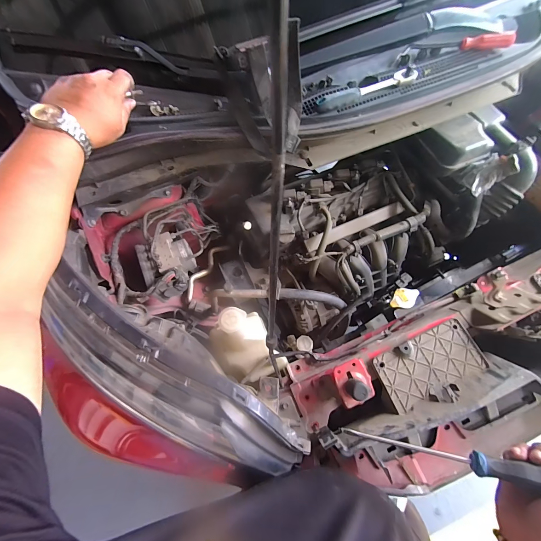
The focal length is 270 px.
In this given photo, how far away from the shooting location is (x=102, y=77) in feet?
1.19

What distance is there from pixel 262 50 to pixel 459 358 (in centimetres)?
60.3

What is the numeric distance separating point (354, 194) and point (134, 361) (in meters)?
0.63

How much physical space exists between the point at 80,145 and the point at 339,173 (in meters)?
0.59

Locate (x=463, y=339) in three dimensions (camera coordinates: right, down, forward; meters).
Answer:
(0.364, 0.130, 0.506)

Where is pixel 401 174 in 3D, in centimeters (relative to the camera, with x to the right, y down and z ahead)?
(35.1, -25.7, 72.1)

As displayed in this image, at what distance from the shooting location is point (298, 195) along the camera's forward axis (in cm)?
71.0

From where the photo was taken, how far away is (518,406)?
0.51m

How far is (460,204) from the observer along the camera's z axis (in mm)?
726

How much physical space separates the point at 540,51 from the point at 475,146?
187 mm

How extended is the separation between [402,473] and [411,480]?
0.057 ft

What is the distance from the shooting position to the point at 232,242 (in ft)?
2.72

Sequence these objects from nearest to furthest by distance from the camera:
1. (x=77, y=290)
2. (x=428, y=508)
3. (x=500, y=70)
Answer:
1. (x=77, y=290)
2. (x=500, y=70)
3. (x=428, y=508)

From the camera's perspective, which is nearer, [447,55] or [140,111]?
[140,111]

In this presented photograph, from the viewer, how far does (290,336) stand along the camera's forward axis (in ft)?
2.14

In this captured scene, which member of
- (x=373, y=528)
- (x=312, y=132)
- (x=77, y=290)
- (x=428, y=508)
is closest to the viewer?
(x=373, y=528)

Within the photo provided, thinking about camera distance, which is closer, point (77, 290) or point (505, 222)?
point (77, 290)

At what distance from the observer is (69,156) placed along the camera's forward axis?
0.33 metres

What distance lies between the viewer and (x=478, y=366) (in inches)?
19.25

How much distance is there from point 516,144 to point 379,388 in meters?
0.63

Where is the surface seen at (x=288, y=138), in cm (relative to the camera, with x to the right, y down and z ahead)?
(2.7, -20.4, 41.7)

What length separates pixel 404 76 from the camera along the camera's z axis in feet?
1.52

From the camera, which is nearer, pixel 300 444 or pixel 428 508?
pixel 300 444
